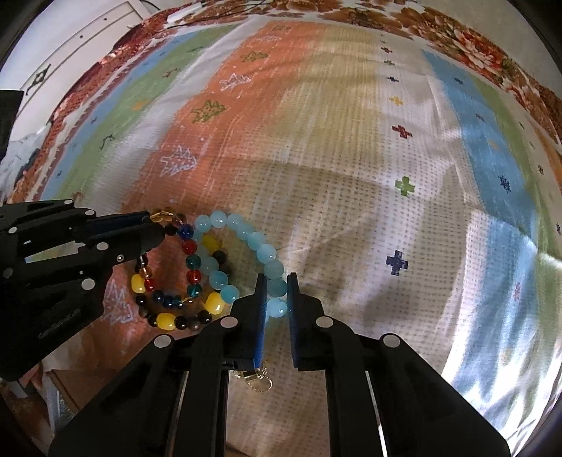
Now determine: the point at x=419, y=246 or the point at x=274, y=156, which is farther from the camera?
the point at x=274, y=156
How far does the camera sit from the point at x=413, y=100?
around 6.9 inches
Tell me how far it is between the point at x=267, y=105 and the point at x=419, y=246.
around 7.1 inches
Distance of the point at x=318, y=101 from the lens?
around 7.1 inches
